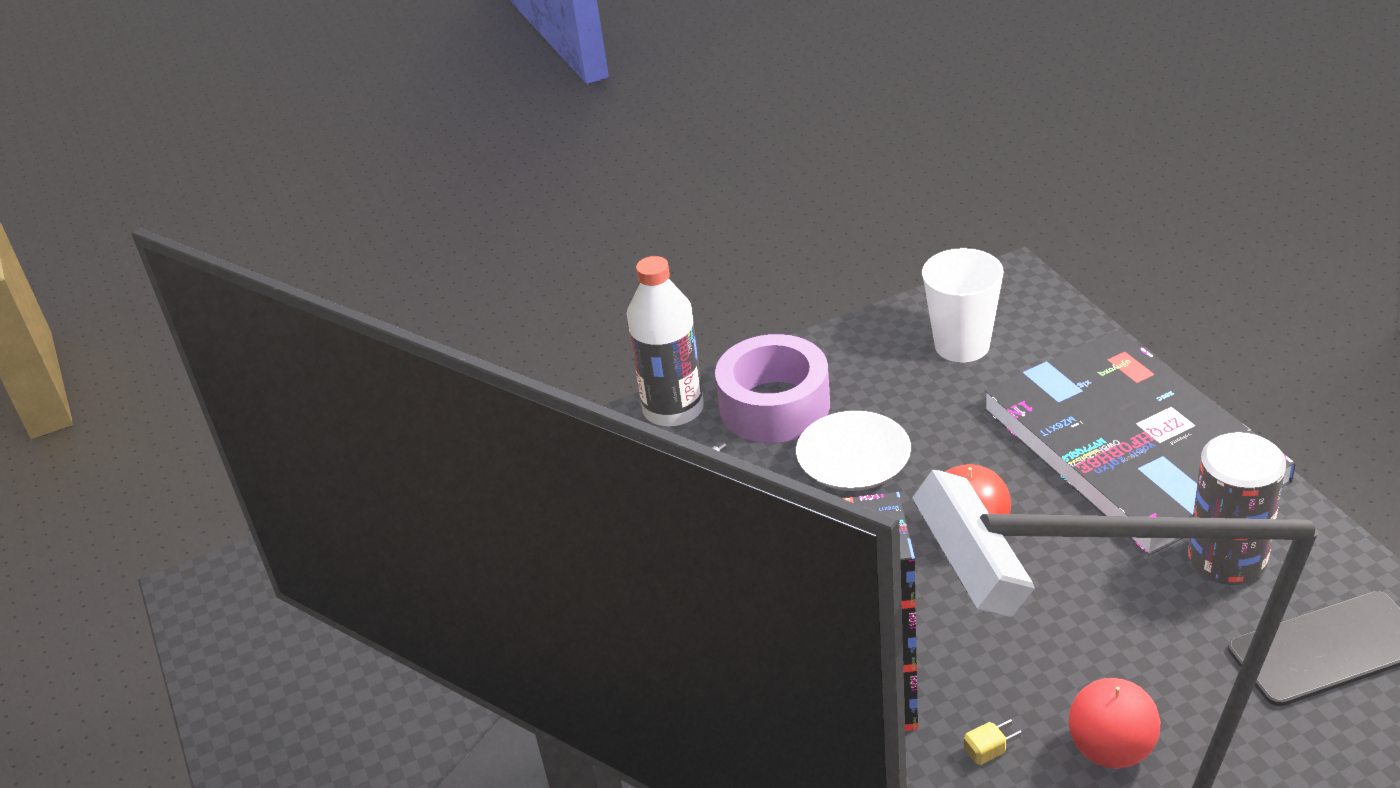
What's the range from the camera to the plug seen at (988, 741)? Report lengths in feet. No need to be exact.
Approximately 4 ft.
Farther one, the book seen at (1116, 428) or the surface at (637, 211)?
The surface at (637, 211) is further.
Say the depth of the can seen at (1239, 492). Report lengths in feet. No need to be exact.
Maybe 4 ft.
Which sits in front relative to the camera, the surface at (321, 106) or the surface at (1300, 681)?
That would be the surface at (1300, 681).
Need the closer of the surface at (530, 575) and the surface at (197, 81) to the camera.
The surface at (530, 575).
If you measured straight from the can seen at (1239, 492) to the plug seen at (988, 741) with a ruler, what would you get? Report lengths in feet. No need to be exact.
They're about 1 ft apart.
